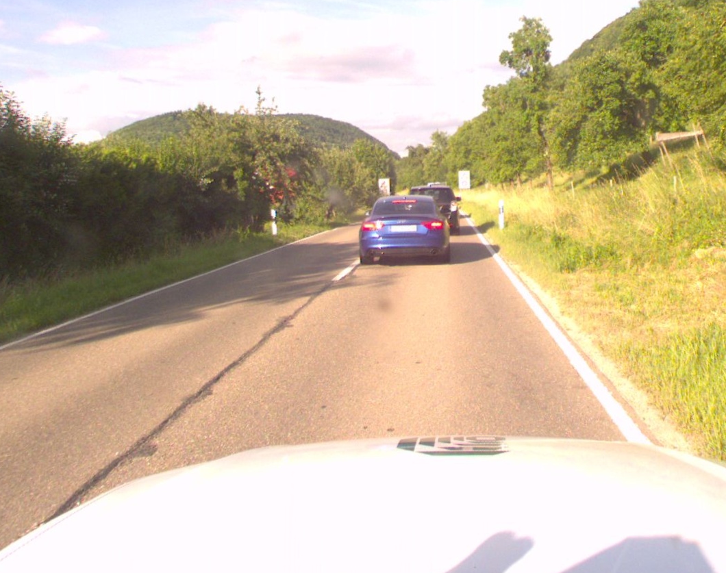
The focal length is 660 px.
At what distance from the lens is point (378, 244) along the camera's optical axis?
12687 mm

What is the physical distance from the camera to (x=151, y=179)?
2259cm

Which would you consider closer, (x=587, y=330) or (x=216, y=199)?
(x=587, y=330)

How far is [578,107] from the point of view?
29.4m

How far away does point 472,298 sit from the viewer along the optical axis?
891cm

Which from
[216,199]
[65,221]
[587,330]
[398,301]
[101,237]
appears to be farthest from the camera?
[216,199]

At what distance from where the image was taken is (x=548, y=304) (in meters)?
8.45

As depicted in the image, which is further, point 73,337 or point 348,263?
point 348,263

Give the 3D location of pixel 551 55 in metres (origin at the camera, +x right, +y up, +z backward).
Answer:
(10.37, 12.37, -34.05)

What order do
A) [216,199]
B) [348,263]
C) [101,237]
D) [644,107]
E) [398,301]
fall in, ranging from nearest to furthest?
[398,301] < [348,263] < [101,237] < [216,199] < [644,107]

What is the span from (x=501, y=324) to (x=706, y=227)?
5.57 metres

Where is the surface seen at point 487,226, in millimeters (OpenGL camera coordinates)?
(4566, 2141, -23585)

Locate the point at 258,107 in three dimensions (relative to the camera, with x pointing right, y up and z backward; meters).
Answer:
(-4.98, 8.68, -32.28)

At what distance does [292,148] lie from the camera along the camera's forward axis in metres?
32.8

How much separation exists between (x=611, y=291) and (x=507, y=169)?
40.5 m

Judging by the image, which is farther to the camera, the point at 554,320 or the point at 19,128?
the point at 19,128

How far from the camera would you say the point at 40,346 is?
7722mm

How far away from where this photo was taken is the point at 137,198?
2111 centimetres

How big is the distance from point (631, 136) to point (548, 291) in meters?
22.9

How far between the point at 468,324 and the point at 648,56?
25.7 metres

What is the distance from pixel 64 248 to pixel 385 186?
204ft

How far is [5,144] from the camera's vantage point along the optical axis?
14408 mm

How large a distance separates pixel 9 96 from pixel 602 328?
13.0 m
